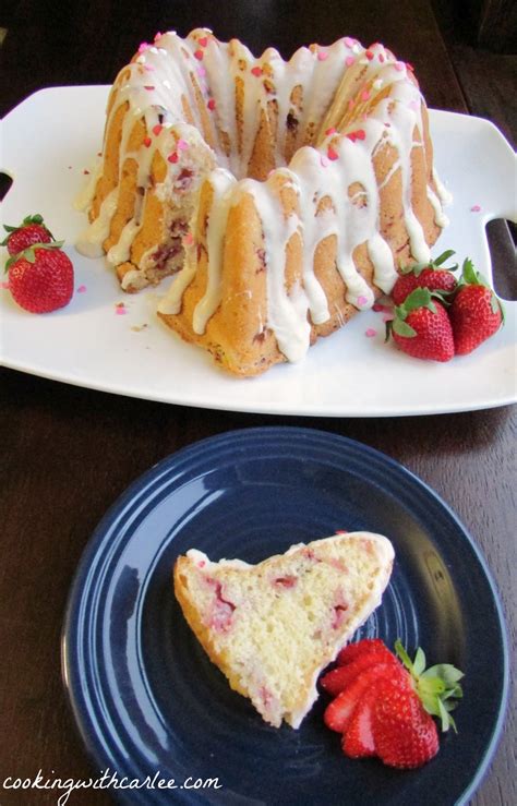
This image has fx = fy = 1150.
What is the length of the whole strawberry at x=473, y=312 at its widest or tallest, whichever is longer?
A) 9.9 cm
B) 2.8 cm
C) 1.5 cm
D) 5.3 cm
D) 5.3 cm
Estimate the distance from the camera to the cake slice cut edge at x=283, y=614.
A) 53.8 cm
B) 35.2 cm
A) 53.8 cm
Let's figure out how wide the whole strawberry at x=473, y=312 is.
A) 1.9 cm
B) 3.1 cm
B) 3.1 cm
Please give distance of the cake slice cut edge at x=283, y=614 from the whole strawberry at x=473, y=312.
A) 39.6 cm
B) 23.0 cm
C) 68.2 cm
B) 23.0 cm
